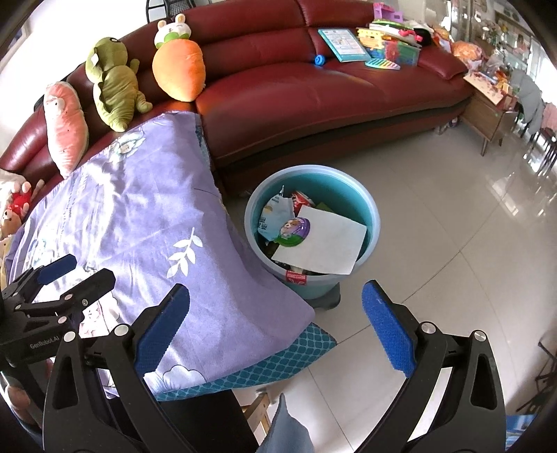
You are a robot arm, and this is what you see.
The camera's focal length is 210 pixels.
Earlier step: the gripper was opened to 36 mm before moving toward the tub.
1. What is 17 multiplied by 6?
102
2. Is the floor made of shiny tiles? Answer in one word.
Yes
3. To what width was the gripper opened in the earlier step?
36 mm
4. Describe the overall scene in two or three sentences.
This is an indoor room with a dark red sofa holding plush toys and assorted colourful items. A table covered with a lavender cloth stands beside it, and a round tub with packets and a pale flat piece inside sits nearby. Black gripper jaws with blue pads reach in from the bottom of the view.
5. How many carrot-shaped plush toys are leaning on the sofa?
There is one carrot-shaped plush toy.
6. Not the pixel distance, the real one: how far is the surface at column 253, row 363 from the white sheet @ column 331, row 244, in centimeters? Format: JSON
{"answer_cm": 21.8}
